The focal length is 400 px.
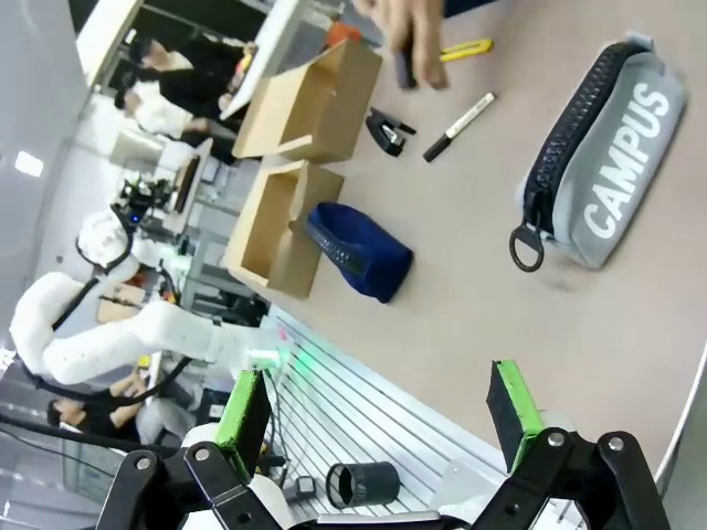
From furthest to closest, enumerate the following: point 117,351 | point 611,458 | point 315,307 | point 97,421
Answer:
point 97,421 > point 117,351 > point 315,307 > point 611,458

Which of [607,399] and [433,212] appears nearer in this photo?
[607,399]

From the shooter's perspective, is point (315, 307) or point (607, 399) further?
point (315, 307)

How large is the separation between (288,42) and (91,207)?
484.1 cm

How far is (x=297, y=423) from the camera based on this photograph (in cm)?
92.6

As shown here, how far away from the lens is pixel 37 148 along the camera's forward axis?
10.909ft

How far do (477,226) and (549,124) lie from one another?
0.486ft

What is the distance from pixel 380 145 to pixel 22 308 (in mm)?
925

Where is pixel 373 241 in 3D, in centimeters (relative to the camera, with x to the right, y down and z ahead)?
(2.9, -4.6, 56.2)

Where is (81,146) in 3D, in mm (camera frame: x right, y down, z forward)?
(-3996, -1878, 4764)

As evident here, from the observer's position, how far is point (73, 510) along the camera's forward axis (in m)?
2.66

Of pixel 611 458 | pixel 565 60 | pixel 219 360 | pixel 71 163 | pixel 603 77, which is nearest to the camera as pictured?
pixel 611 458

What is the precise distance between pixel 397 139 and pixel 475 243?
0.798ft

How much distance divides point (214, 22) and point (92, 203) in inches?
141.54

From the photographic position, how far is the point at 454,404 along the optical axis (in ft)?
1.36

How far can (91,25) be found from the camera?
14.145 ft

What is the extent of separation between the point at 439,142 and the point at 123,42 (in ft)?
21.54

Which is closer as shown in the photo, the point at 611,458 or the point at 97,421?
the point at 611,458

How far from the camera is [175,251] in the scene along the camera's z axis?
265.7 cm

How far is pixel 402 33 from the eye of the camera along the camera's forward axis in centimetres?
37.9

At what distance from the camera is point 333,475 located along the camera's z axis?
2.078ft

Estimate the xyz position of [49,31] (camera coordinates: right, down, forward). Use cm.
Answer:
(-268.8, -214.7, 232.1)

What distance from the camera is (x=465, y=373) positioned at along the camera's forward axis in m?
0.41
